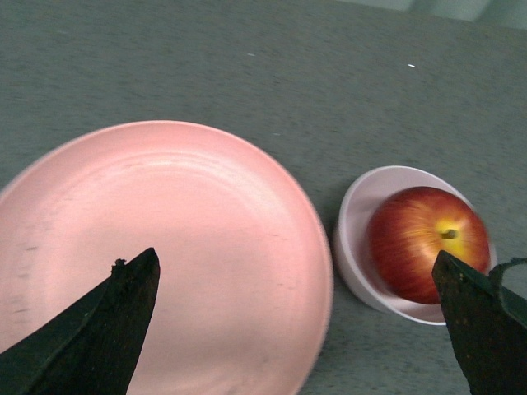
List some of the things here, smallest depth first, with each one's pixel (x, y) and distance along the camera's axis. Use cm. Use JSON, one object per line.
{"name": "red apple", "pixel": [406, 234], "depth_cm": 21.0}
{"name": "white bowl", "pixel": [348, 258], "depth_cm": 22.4}
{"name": "pink plate", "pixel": [243, 306], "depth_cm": 22.8}

